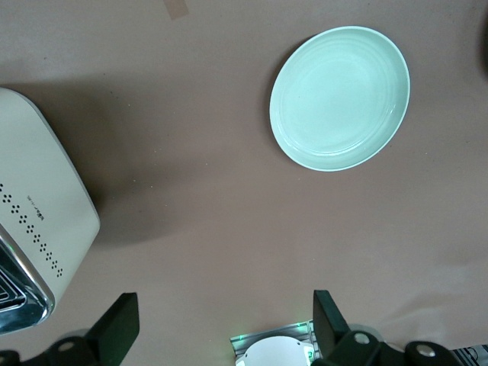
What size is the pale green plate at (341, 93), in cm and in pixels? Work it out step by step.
True span ≈ 19.8 cm
Edges: (285, 152), (393, 44)
Span in pixels = √((393 − 285)² + (152 − 44)²) = 153 px
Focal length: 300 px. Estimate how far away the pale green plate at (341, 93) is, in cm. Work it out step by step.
Depth = focal length × true span / span in pixels = 300 × 19.8 / 153 = 38.8 cm
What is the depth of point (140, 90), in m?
0.395
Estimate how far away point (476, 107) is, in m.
0.453
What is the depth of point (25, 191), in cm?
31.8
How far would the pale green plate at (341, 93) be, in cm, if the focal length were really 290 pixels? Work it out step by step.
Depth = focal length × true span / span in pixels = 290 × 19.8 / 153 = 37.5 cm
